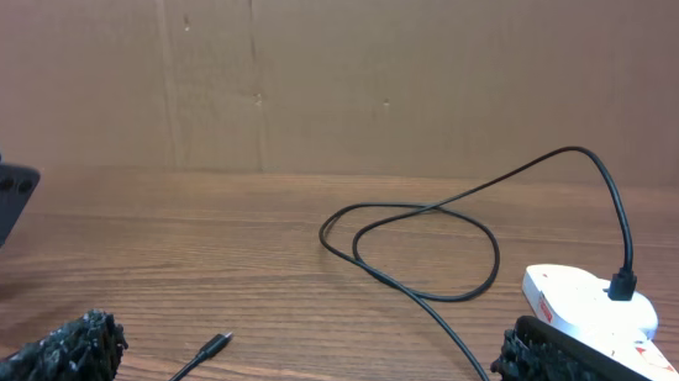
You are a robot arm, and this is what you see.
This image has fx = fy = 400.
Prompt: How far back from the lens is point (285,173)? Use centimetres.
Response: The camera is 64.1 centimetres from point (285,173).

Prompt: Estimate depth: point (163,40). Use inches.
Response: Its depth is about 22.4 inches.

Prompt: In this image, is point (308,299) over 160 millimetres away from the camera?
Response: Yes.

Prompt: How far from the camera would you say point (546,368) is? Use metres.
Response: The camera is 0.083 metres from point (546,368).

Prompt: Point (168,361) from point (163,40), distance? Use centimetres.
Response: It comes to 45.8 centimetres.

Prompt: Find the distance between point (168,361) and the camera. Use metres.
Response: Around 0.308 metres.

